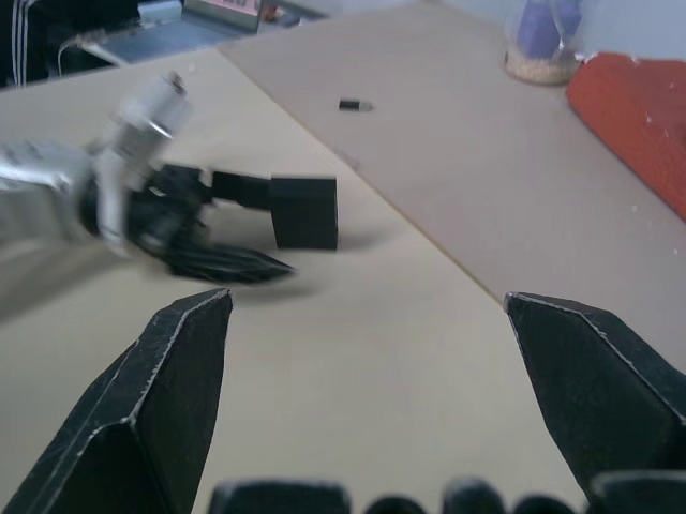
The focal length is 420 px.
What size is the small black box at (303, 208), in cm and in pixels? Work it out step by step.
True size ≈ 5.0 cm
Opposite edges: (303, 178), (303, 248)
Size in pixels = 248 − 178 = 70 px
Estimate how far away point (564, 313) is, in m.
0.080
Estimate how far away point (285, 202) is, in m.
0.269
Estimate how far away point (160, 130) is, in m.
0.234
